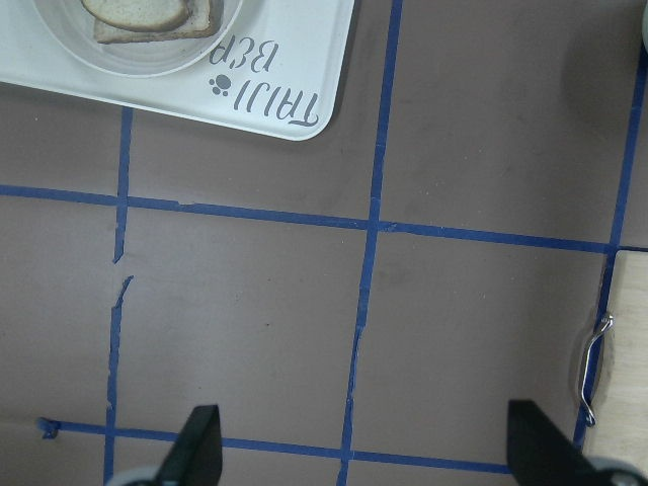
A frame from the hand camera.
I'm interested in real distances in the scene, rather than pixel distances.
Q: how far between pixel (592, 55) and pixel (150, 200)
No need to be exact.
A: approx. 44 cm
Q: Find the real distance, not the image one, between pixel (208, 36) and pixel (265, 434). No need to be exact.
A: approx. 39 cm
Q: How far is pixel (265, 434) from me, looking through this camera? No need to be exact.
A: approx. 49 cm
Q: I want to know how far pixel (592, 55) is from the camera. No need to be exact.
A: approx. 44 cm
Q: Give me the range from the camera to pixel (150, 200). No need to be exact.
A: approx. 46 cm
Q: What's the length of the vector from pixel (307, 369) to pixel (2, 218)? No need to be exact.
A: approx. 33 cm
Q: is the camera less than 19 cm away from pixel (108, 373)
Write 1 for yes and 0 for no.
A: 0
